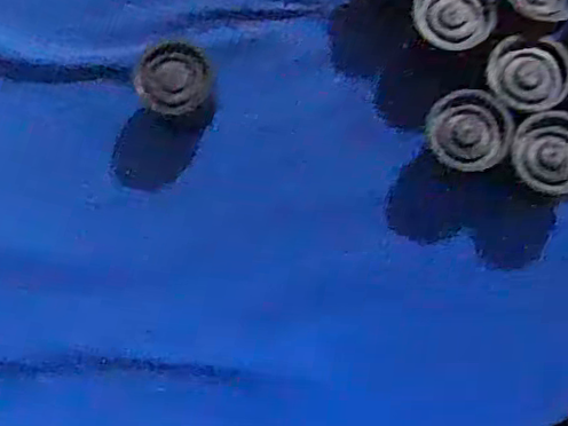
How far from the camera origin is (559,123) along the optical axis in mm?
304

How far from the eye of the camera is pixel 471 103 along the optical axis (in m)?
0.313

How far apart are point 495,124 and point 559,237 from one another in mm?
58

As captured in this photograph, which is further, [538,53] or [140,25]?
[140,25]

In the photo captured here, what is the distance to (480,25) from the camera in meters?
0.319

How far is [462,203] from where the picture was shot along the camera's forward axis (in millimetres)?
321

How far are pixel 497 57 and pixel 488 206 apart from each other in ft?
0.208

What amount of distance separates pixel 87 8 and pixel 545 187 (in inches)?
9.28

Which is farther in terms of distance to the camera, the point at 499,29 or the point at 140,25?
the point at 140,25

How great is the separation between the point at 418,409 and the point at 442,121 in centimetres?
12.2

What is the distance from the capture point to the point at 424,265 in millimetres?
328

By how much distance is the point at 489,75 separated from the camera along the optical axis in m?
0.314

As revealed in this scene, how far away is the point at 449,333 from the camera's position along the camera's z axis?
31.4cm

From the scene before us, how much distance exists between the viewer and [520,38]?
31.6cm

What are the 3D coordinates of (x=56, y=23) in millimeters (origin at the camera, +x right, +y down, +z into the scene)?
(-112, -94, 374)

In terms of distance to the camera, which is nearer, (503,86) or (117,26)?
(503,86)

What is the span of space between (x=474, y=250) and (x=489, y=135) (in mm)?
49

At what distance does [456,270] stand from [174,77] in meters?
0.148

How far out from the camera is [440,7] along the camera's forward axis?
0.323 metres

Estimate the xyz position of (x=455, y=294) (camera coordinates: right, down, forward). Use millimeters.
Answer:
(73, 35, 318)

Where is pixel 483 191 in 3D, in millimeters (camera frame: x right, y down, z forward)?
(85, -9, 316)
